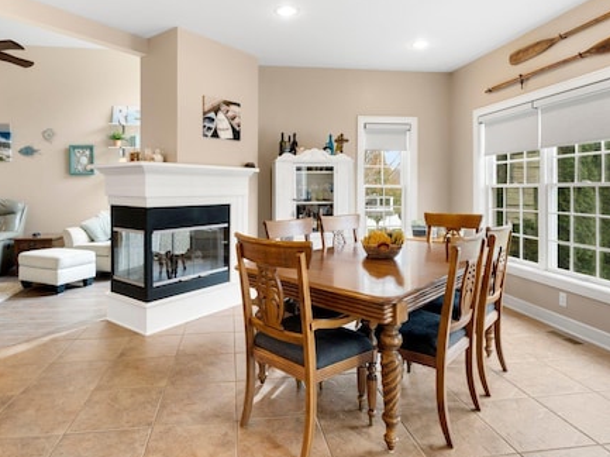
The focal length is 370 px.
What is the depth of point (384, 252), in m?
2.41
